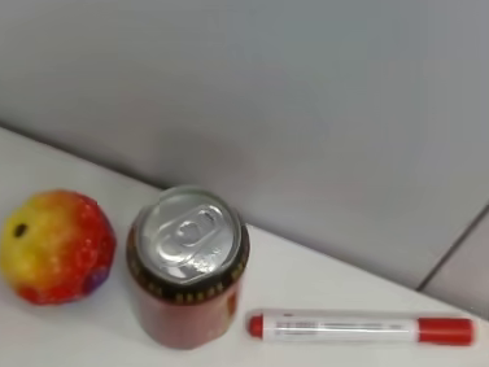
Can you tell whether the can is broader than 20 centimetres? (yes/no)
No.
Along the viewing direction, how far away is the can?
Around 41.1 centimetres.
